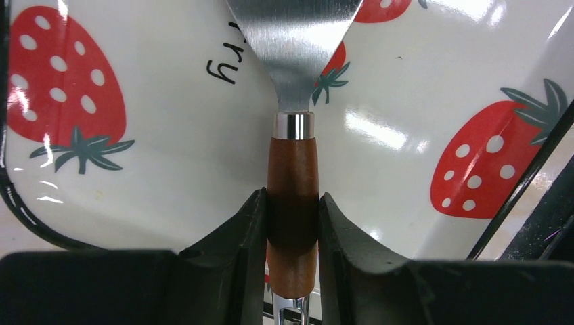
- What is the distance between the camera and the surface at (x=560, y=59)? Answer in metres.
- 0.136 meters.
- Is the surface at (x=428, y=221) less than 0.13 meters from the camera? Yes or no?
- No.
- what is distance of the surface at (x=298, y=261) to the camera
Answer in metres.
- 0.134 meters.
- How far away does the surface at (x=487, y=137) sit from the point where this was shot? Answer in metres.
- 0.152 meters.
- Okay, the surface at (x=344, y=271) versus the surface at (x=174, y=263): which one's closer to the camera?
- The surface at (x=174, y=263).
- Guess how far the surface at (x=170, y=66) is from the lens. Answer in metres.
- 0.148 meters.
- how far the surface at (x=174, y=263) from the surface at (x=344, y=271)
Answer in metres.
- 0.038 meters.
